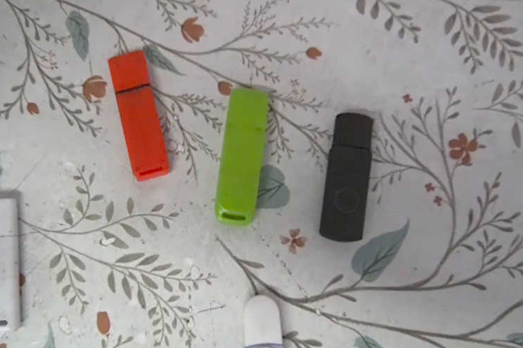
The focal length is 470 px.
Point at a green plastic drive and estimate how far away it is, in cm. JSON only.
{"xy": [245, 120], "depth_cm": 21.3}
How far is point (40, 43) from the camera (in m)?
0.23
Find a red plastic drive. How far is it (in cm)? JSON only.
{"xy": [138, 112], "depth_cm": 21.6}
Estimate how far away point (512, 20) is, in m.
0.22
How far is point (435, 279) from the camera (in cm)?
21.3
